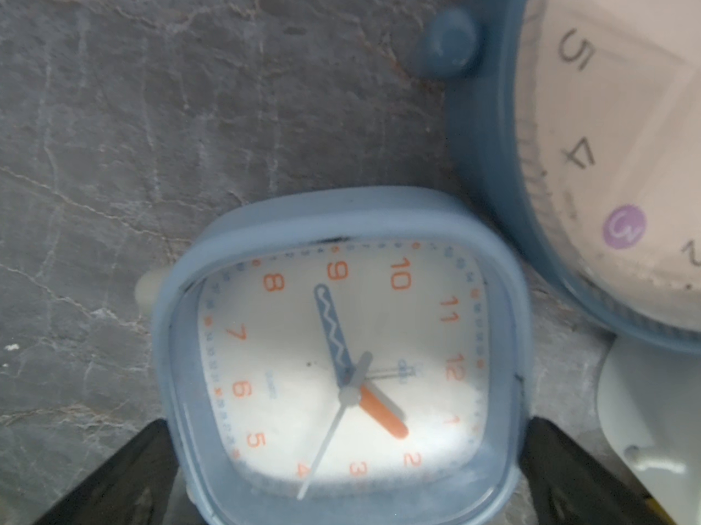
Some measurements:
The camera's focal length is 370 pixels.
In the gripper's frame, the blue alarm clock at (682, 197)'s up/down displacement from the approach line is 54 mm up.
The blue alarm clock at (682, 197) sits 87 mm from the camera.
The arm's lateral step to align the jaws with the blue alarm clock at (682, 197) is 79 mm right.
